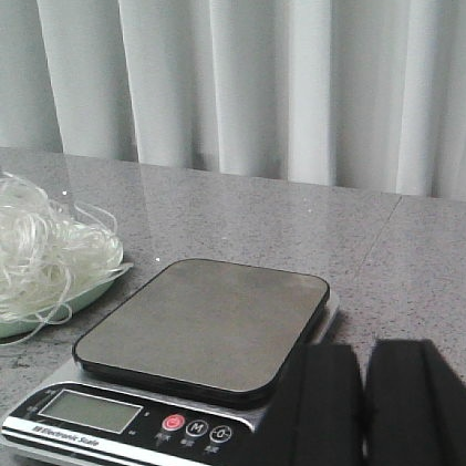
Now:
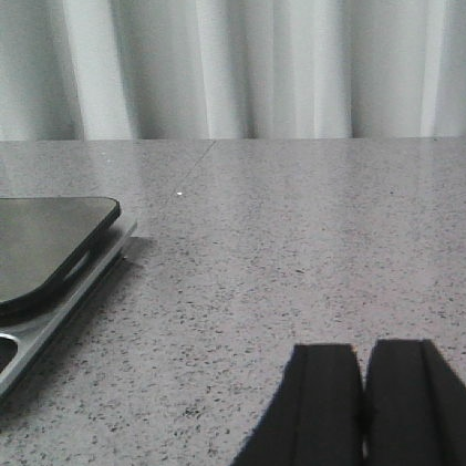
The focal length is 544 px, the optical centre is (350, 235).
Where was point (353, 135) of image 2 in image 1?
out of view
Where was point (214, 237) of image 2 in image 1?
[401, 322]
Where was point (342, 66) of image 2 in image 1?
out of view
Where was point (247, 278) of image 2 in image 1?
hidden
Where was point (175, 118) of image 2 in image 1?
[368, 169]
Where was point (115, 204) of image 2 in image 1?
[326, 286]
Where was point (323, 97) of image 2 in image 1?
out of view
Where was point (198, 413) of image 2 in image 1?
out of view
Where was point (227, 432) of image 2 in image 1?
out of view
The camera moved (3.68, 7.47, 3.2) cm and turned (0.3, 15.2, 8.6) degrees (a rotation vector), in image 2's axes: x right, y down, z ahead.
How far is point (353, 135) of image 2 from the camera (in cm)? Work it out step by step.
Same point in image 1: out of view, so can't triangulate
Depth ≈ 73.4 cm
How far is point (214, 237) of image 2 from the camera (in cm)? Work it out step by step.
Same point in image 1: (401, 322)
Lens distortion: small
With the camera's turn undone = (401, 322) rotated by (-0.3, -15.2, -8.6) degrees = (269, 328)
Shift in y = 328 - 237 = 91 px
Pixels from centre = 328 - 235 = 93 px
Depth = (focal length × move down - pixels from centre × move ahead) / shift = (544 × 7.47 - 93 × 3.2) / 91 = (4063.68 - 297.6) / 91 = 3766.08 / 91 = 41.4 cm
